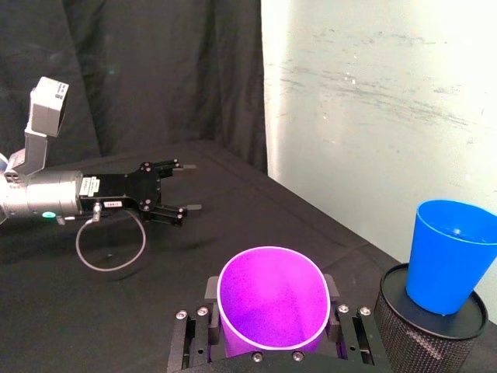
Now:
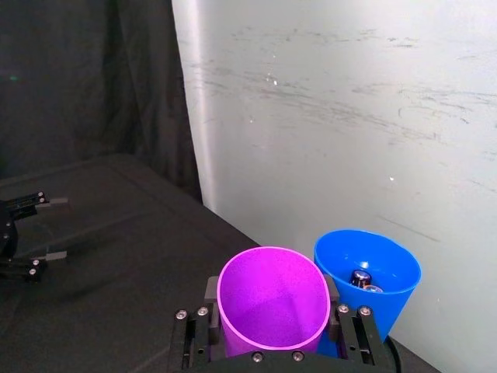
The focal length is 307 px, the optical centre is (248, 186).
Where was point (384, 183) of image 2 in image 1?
[459, 180]
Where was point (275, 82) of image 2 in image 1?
[353, 81]
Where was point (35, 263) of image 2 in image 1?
[180, 210]
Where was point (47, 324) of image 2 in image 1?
[175, 264]
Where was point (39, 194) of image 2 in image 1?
[175, 160]
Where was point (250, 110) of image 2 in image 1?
[325, 107]
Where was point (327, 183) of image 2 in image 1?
[398, 178]
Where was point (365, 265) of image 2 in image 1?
[457, 231]
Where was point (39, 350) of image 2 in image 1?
[174, 281]
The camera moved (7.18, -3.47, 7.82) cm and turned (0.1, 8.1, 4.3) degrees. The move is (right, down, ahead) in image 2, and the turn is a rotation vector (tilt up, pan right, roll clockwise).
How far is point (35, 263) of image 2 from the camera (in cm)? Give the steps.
Same point in image 1: (180, 210)
Lens distortion: small
Without the rotation = (180, 210) rotated by (-0.1, -8.1, -4.3) degrees = (135, 218)
Disparity in x = 135 - 35 = 100 px
Pixels from centre = 135 - 248 = -113 px
Depth = (focal length × move right - pixels from centre × move ahead) / disparity = (307 × 7.18 - (-113) × 7.82) / 100 = (2204.26 - (-883.66)) / 100 = 3087.92 / 100 = 30.9 cm
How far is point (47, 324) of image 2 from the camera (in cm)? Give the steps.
Same point in image 1: (175, 264)
Lens distortion: small
Without the rotation = (175, 264) rotated by (-0.1, -8.1, -4.3) degrees = (134, 275)
Disparity in x = 134 - 47 = 87 px
Pixels from centre = 134 - 248 = -114 px
Depth = (focal length × move right - pixels from centre × move ahead) / disparity = (307 × 7.18 - (-114) × 7.82) / 87 = (2204.26 - (-891.48)) / 87 = 3095.74 / 87 = 35.6 cm
